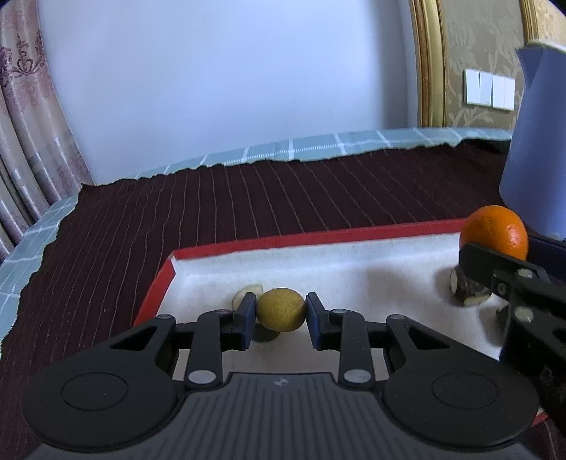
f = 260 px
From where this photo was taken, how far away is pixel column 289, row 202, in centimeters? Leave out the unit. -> 33.8
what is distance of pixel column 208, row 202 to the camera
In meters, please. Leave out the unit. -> 0.373
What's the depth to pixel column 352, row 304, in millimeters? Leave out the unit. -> 207
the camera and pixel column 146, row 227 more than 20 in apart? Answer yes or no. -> no
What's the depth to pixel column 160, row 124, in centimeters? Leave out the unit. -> 76.7
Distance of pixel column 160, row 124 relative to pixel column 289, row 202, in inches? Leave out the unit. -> 26.8
